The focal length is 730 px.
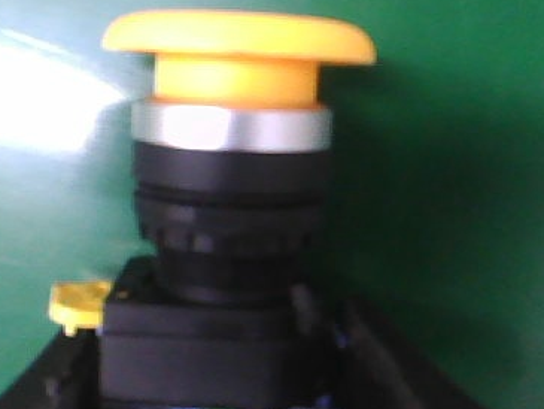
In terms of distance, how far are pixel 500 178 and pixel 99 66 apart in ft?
0.238

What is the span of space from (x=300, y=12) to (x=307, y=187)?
42 mm

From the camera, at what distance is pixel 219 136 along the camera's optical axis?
0.093 metres

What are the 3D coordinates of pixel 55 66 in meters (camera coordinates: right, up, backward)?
(-0.037, 0.024, -0.124)

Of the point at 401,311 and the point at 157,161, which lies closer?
the point at 157,161

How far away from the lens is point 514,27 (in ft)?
0.426

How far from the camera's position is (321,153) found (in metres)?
0.100

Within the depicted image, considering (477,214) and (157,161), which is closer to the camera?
(157,161)

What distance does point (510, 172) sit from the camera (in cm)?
13.3

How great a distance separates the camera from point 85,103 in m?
0.125

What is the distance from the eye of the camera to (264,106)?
3.75 inches

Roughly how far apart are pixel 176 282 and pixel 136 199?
0.013 meters

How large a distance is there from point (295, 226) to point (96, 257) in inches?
1.80

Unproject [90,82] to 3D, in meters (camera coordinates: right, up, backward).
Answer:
(-0.032, 0.021, -0.124)

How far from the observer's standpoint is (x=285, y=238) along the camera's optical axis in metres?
0.098

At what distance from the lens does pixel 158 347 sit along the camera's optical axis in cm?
9.6

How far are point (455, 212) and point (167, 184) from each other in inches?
2.32

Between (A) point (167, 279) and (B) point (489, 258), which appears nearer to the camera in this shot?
(A) point (167, 279)

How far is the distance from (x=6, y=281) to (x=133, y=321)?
0.137 feet

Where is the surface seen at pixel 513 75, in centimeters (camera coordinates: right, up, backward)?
(4.2, 2.2, -13.1)

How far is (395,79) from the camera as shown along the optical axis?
12.9cm
